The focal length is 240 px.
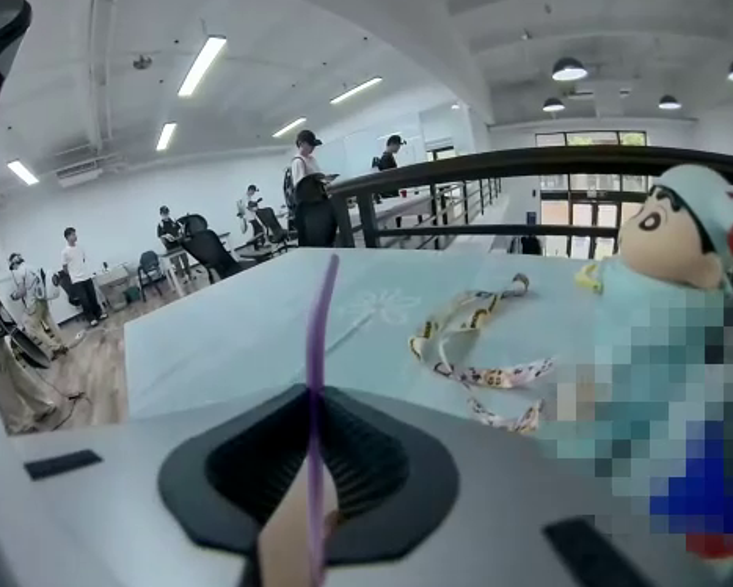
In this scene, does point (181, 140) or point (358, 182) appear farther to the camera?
point (181, 140)

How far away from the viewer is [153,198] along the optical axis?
382.9 cm

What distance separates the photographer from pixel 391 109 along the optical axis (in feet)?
14.727

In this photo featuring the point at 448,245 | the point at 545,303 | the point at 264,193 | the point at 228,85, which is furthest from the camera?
the point at 264,193

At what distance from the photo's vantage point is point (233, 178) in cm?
518.0

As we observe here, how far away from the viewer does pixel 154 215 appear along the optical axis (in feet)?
12.973

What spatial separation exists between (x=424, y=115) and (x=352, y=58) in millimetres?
1968

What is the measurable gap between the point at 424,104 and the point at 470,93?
1536mm

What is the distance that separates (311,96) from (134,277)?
5.556 meters

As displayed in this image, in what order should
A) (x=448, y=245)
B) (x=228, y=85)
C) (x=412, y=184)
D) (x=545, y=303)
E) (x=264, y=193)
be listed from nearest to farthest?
(x=545, y=303), (x=412, y=184), (x=448, y=245), (x=228, y=85), (x=264, y=193)

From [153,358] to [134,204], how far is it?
601.0cm

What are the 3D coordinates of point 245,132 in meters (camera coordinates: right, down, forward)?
(-3.035, -4.216, 4.846)

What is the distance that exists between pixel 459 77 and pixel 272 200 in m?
5.488

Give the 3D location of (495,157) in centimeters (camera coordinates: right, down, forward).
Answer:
(40.8, -40.2, 63.5)

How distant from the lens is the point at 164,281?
426.9 centimetres

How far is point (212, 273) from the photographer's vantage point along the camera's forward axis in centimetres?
184.9

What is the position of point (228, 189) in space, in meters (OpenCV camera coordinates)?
(-3.548, -2.726, 5.152)

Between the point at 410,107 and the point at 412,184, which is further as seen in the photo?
the point at 410,107

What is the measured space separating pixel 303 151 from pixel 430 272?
2210 mm

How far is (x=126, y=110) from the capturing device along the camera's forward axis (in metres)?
2.092

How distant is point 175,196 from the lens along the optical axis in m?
4.212

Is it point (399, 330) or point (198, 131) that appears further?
point (198, 131)

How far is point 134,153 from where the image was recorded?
3.055 metres
